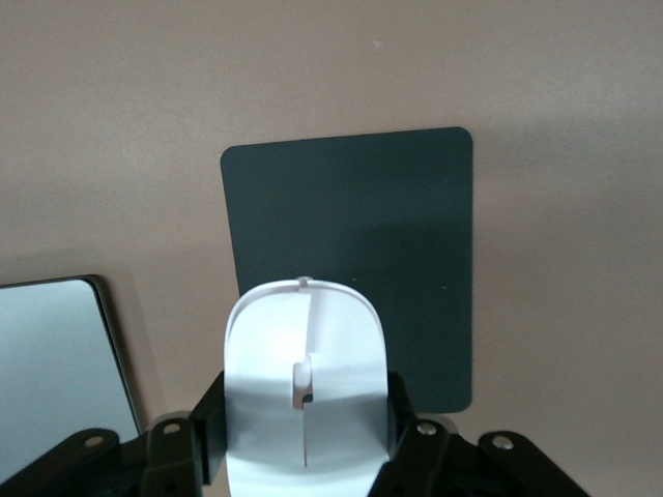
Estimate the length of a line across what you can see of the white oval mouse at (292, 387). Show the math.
Physical size ≈ 5.4 cm
Edge pixels: (225, 388), (386, 386)
Size in pixels = sqrt((386 - 225)^2 + (388 - 386)^2) = 161 px
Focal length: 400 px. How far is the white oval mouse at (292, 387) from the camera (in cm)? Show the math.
Depth = focal length * physical size / size in pixels = 400 * 5.4 / 161 = 13.4 cm
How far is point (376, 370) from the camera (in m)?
0.134
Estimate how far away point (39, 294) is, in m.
0.277
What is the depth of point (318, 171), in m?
0.264
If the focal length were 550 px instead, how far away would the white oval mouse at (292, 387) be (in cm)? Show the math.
Depth = focal length * physical size / size in pixels = 550 * 5.4 / 161 = 18.4 cm
